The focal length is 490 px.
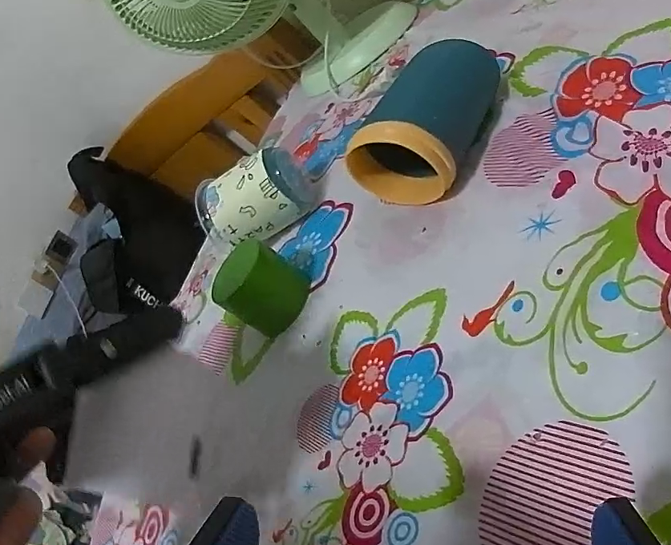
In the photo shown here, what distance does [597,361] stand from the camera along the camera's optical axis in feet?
0.530

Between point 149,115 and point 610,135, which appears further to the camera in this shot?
point 149,115

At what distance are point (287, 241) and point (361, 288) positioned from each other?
125 mm

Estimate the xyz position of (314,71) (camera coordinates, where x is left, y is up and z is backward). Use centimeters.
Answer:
(3.4, 25.1, -58.2)

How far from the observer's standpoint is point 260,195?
1.201ft

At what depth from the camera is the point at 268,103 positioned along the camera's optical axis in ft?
2.735

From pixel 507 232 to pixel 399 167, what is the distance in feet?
0.351

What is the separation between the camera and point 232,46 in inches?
20.46

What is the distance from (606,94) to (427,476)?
22.9cm

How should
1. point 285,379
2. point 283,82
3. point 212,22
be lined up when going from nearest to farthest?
point 285,379
point 212,22
point 283,82

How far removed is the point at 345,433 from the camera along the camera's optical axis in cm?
23.3

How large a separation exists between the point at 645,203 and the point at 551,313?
0.219ft

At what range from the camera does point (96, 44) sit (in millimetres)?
820

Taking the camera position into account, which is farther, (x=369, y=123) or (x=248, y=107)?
(x=248, y=107)

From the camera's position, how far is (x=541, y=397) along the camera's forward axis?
17.0 centimetres

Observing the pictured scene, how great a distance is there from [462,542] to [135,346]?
15.3 centimetres

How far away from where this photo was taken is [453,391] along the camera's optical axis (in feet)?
0.662

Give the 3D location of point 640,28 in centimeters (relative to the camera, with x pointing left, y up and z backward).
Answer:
(-18.8, 17.7, -25.7)

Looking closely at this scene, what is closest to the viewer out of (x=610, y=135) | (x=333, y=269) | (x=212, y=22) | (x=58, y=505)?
(x=610, y=135)

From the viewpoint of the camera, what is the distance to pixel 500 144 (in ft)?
0.909

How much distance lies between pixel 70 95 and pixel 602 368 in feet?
3.852

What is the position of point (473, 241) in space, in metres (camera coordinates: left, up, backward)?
(-0.069, 0.017, -0.245)
